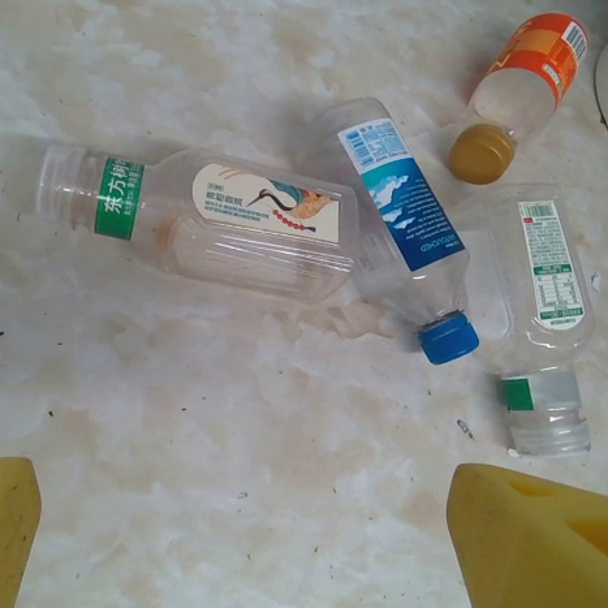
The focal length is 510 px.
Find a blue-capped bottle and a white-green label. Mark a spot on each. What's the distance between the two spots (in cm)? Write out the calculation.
Blue-capped bottle: at (412, 263), depth ~ 27.7 cm
White-green label: at (559, 302), depth ~ 29.1 cm
Offset across the image ~ 9.2 cm
Depth offset = 29.1 - 27.7 = 1.4 cm
Total distance = sqrt(offset across the image**2 + depth offset**2) = sqrt(9.2**2 + 1.4**2) = 9.3 cm
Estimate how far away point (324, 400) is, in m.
0.293
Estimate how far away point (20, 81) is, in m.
0.304
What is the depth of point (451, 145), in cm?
39.3
